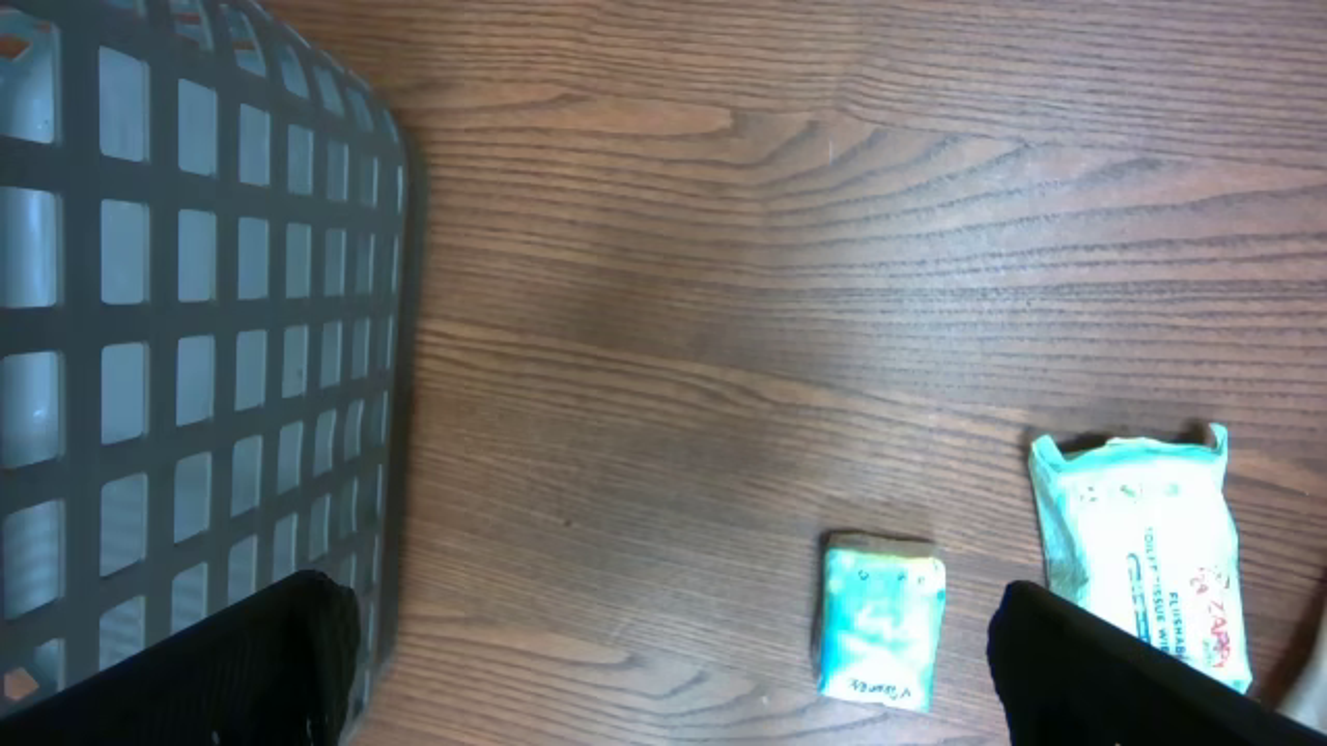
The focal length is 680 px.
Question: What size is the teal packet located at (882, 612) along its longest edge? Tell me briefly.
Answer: I make the teal packet located at (882, 612) about 3.0 in.

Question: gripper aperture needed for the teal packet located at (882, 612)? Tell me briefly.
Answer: About 2.1 in, judging by the image.

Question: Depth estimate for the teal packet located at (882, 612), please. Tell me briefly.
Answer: Roughly 12.0 in.

